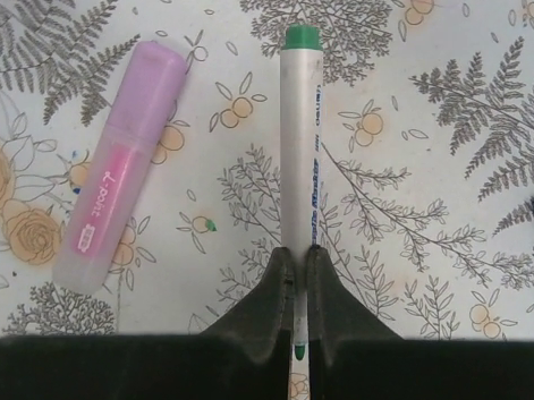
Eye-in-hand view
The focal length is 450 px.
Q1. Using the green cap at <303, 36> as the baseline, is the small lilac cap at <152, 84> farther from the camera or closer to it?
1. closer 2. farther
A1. 2.

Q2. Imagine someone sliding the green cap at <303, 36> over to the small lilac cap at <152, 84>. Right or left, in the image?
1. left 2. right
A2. 1.

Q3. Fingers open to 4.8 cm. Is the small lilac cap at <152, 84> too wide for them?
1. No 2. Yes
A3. 1.

